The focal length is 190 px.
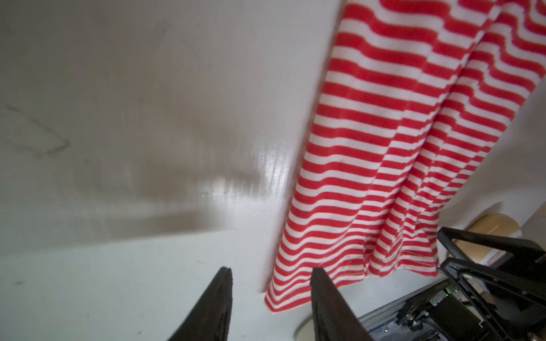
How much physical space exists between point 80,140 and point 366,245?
0.200 meters

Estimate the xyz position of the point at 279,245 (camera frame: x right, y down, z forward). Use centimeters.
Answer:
(0.5, 5.2, 14.2)

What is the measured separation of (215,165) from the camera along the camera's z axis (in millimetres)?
95

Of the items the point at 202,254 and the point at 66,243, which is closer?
the point at 66,243

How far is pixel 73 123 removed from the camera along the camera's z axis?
68mm

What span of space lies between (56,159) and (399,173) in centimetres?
18.0

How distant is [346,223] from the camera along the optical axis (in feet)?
0.442

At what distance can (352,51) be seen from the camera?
3.39 inches

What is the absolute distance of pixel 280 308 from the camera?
0.164 metres

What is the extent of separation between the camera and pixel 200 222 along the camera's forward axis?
107 millimetres

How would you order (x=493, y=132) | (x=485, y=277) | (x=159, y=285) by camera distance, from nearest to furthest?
(x=159, y=285)
(x=493, y=132)
(x=485, y=277)

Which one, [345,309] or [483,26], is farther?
[483,26]

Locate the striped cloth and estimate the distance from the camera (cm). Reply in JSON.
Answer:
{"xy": [384, 133], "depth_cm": 10.7}

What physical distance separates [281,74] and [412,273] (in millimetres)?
353

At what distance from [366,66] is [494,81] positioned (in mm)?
110

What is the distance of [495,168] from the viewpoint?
22.8cm

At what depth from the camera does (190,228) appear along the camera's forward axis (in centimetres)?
10.6

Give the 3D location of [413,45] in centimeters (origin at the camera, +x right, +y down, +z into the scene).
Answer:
(6.5, -5.4, 8.7)
